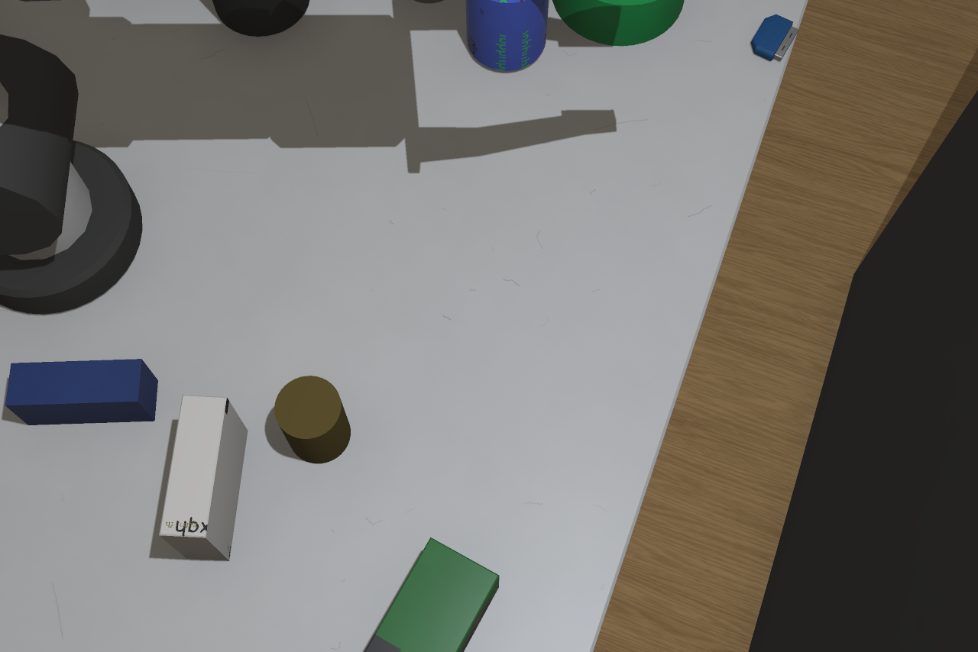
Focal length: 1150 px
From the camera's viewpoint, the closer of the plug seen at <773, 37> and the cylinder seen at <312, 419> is the cylinder.
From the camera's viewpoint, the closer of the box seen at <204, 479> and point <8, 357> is the box seen at <204, 479>.
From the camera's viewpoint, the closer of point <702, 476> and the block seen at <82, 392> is the block seen at <82, 392>.
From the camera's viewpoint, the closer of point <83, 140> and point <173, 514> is point <173, 514>.
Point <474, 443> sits 757 mm from the camera.
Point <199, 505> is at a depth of 671 mm.
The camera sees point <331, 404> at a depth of 710 mm.
